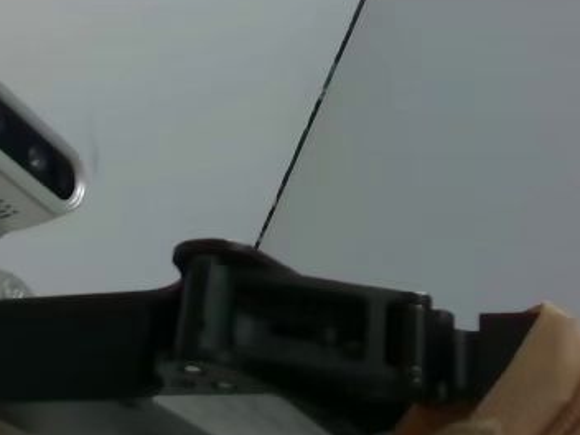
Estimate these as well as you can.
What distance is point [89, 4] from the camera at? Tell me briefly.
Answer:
The distance between the lens and point [89, 4] is 792 mm.
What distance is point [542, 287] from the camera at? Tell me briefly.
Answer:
The distance between the lens and point [542, 287] is 643 mm.
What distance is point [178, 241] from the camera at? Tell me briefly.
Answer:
The distance between the lens and point [178, 241] is 853 mm.
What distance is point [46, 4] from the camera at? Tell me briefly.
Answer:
The distance between the lens and point [46, 4] is 772 mm.
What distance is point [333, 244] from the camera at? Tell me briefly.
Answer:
The distance between the lens and point [333, 244] is 828 mm.
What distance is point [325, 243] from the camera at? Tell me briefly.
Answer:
The distance between the lens and point [325, 243] is 839 mm.
